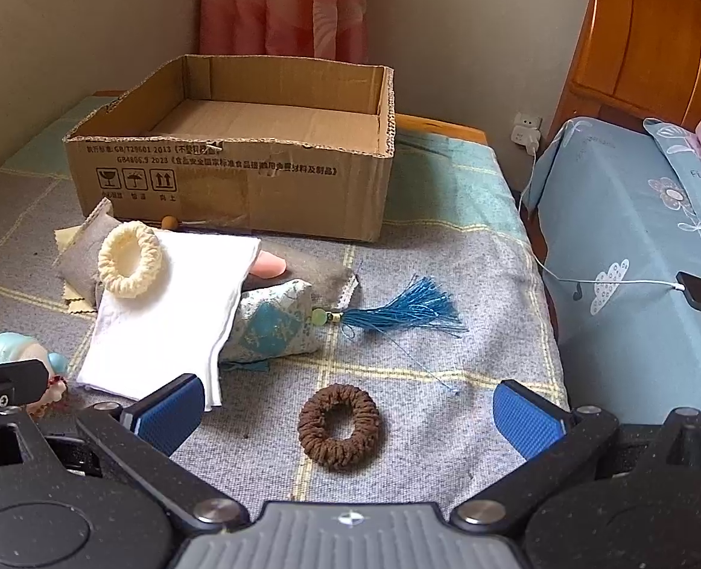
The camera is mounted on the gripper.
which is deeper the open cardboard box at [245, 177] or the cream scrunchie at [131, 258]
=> the open cardboard box
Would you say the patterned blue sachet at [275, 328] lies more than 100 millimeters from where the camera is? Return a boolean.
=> true
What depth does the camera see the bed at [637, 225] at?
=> 664 millimeters
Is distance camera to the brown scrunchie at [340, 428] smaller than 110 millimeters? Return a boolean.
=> false
